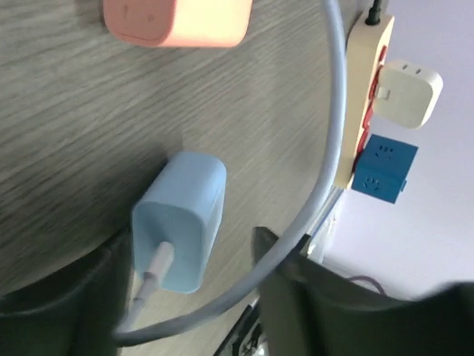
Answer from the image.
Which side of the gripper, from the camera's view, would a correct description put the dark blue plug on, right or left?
right

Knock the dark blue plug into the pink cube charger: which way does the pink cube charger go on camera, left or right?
left

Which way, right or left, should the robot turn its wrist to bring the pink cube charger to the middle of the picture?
left

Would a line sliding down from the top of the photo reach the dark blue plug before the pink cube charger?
no

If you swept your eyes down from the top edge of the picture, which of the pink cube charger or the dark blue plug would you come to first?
the pink cube charger

